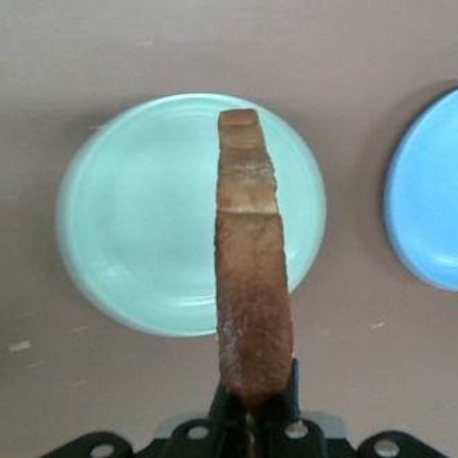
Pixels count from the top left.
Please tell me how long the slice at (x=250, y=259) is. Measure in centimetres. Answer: Somewhere around 8.4 cm.
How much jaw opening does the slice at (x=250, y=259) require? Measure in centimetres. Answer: Around 1.6 cm, I'd say.
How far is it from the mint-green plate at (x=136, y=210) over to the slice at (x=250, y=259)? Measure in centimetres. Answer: I get 32.7 cm.
